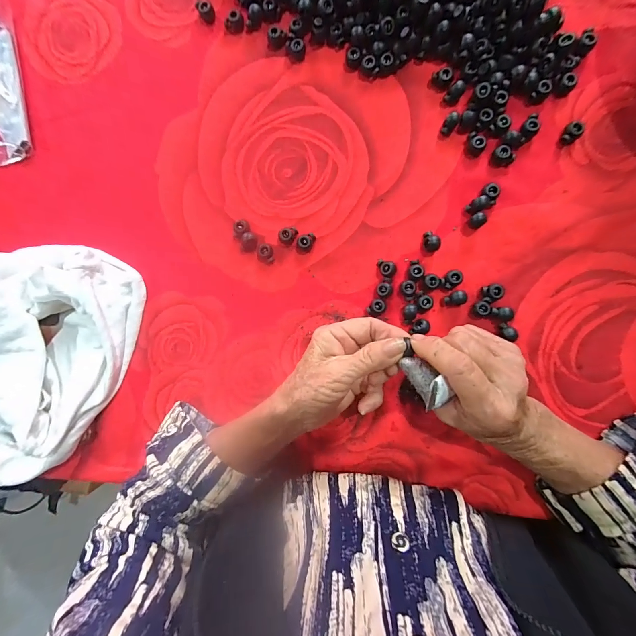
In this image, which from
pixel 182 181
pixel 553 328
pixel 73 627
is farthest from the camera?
pixel 182 181

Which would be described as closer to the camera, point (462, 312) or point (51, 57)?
point (462, 312)

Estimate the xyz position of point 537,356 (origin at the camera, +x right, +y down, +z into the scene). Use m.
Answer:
(0.203, 0.035, 0.293)

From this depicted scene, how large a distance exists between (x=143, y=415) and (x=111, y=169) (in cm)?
25.6

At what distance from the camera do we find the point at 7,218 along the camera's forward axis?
1.118ft

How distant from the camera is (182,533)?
272 mm

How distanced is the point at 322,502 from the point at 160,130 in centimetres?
38.7

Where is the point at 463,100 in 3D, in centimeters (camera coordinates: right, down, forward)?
(13.6, -20.4, 29.8)

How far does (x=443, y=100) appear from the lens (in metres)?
0.298

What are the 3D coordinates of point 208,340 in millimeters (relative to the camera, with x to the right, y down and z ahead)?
(-112, 23, 324)

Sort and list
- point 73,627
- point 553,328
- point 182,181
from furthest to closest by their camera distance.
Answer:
1. point 182,181
2. point 553,328
3. point 73,627

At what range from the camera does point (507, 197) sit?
294 millimetres

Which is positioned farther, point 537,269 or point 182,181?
point 182,181

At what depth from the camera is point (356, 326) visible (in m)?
0.268

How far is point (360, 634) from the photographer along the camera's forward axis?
176 millimetres

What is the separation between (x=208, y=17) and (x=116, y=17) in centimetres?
9.8

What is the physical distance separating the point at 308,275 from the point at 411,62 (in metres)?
0.227

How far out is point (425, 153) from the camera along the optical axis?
301 millimetres

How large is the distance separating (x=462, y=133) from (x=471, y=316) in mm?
172

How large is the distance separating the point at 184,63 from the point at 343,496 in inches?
17.42

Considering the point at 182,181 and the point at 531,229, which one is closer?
the point at 531,229

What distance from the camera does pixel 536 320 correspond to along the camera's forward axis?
0.961 feet

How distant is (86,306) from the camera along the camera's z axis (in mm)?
294
